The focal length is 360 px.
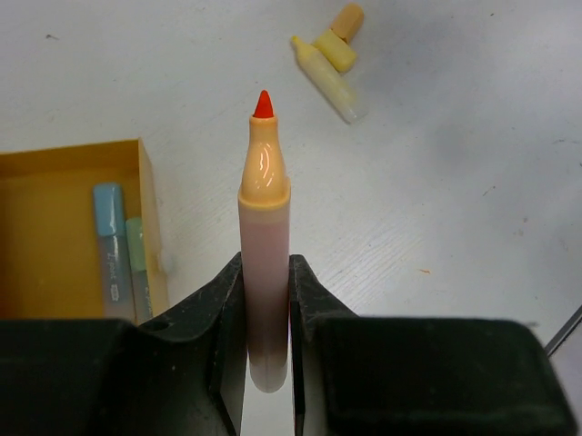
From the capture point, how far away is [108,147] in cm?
26.3

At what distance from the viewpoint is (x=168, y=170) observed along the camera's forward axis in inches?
12.56

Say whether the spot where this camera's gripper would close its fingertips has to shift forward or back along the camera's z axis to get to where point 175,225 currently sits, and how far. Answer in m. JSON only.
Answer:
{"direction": "forward", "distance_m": 0.165}

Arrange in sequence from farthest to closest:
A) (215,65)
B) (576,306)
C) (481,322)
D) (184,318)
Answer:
(576,306), (215,65), (184,318), (481,322)

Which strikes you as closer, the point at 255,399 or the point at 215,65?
the point at 255,399

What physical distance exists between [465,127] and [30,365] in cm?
42.0

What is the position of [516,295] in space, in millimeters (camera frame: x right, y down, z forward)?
(237, 76, 359)

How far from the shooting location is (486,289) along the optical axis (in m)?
0.35

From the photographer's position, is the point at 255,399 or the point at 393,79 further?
the point at 393,79

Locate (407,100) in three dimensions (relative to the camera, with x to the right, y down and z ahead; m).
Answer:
(0.128, -0.125, 0.368)

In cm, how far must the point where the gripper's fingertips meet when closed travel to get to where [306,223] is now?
18.7

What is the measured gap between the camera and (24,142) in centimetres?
30.2

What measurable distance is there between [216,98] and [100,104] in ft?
0.34

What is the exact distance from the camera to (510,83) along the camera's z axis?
0.39 meters

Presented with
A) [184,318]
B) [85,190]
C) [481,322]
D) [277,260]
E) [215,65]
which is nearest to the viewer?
[481,322]

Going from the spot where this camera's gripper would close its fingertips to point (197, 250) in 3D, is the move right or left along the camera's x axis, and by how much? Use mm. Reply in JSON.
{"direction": "left", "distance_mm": 71}

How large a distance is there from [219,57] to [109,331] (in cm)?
35.2

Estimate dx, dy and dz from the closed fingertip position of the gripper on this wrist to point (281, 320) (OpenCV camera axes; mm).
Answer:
(5, 5, -70)

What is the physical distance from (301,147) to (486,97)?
21.8 cm

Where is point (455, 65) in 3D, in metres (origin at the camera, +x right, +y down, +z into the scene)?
(0.185, -0.169, 0.383)

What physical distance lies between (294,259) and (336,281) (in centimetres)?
20.7

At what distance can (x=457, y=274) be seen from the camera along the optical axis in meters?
0.35

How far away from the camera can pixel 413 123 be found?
0.37 metres

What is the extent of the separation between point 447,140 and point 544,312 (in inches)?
7.94

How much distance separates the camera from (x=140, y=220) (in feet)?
0.97

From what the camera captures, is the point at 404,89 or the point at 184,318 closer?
the point at 184,318

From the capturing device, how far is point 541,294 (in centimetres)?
36.3
